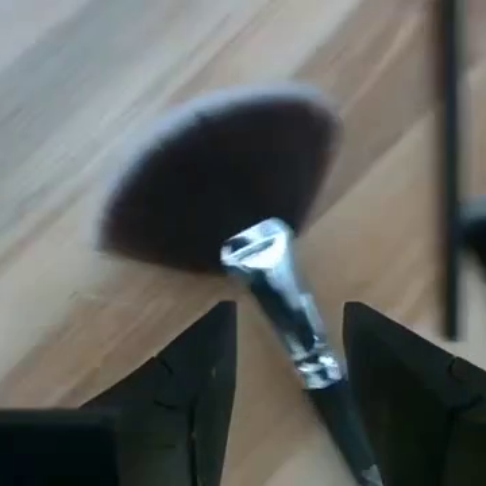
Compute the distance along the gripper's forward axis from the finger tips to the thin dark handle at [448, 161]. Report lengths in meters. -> about 0.04 meters
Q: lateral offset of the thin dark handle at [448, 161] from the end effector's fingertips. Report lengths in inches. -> 2 inches right
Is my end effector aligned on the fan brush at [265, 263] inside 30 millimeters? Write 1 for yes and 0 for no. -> 1
